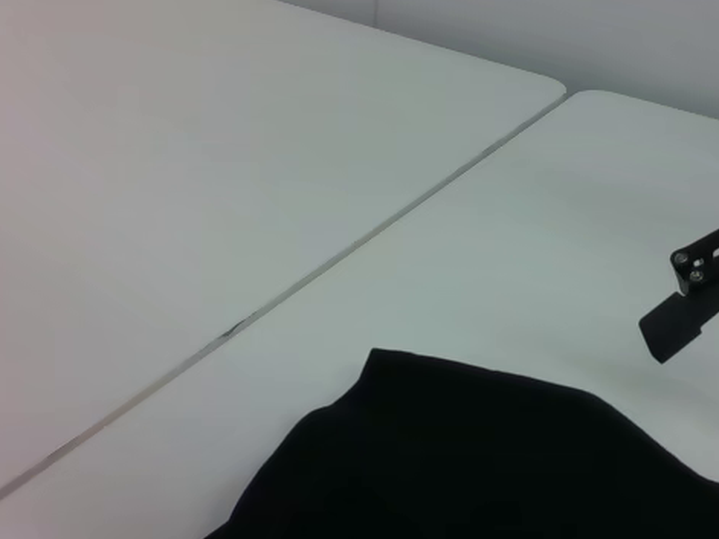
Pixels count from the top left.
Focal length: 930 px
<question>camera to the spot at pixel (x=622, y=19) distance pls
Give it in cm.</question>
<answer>80 cm</answer>
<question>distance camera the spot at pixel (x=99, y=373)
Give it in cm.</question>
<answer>43 cm</answer>
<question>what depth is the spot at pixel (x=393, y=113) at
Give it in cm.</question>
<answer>73 cm</answer>
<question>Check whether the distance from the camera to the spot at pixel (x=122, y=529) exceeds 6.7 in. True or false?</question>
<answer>True</answer>
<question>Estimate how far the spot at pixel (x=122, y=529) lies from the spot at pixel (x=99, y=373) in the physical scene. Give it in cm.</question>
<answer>10 cm</answer>
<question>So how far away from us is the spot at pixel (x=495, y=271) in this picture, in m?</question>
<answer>0.54 m</answer>
